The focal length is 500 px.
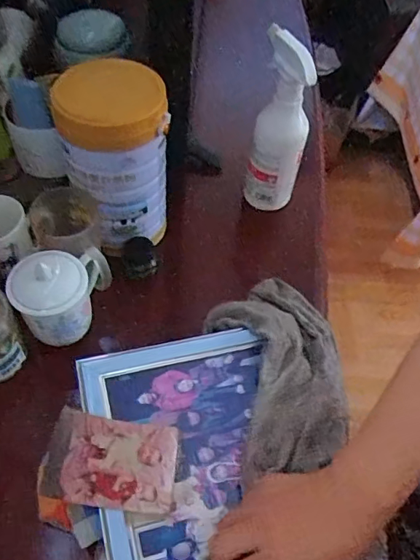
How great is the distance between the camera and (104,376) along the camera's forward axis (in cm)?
52.3

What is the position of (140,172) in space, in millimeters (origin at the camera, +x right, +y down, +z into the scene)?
(-81, -123, 578)

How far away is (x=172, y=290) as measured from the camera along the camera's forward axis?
1005 millimetres

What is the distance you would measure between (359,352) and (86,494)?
1112 mm

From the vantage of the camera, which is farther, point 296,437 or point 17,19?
point 17,19

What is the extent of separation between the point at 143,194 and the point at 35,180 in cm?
16.4

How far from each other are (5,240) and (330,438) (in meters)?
0.416

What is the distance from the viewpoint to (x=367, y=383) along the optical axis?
1.391 meters

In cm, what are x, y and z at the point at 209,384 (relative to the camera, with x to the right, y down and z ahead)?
(-0.1, 11.4, 53.8)

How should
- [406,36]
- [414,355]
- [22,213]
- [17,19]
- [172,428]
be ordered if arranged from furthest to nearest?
[406,36] > [17,19] > [22,213] > [172,428] > [414,355]

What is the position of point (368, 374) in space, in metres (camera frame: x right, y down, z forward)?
(0.436, 0.264, 1.397)

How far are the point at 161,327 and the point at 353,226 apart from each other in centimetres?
81.0

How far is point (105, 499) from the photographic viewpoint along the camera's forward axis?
449mm

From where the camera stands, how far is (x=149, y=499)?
0.455m

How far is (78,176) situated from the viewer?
23.03 inches

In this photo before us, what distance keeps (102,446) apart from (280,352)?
214mm

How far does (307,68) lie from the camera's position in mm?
578

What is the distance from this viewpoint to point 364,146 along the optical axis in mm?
1647

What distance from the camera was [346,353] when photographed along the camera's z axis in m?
1.415

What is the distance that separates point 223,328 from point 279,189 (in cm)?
23.0

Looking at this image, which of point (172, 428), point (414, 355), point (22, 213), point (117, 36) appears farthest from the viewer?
point (117, 36)

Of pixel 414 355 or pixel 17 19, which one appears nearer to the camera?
pixel 414 355
